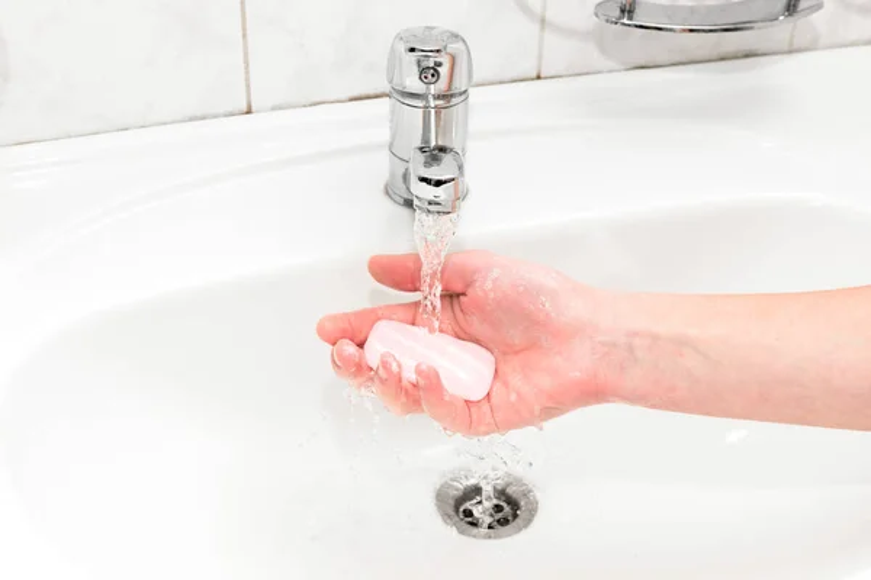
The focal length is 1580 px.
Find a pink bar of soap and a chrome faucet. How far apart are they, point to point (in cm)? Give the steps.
Pink bar of soap: pixel (434, 353), depth ≈ 94.6 cm
Chrome faucet: pixel (428, 118), depth ≈ 96.0 cm
Gap across the image ≈ 14.2 cm
Depth gap = 96.0 - 94.6 = 1.4 cm
Total distance = √(gap across the image² + depth gap²) = √(14.2² + 1.4²) = 14.3 cm
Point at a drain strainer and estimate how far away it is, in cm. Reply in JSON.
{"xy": [487, 505], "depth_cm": 103.0}
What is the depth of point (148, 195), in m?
1.019
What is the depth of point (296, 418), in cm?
103.4
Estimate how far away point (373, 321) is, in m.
0.959
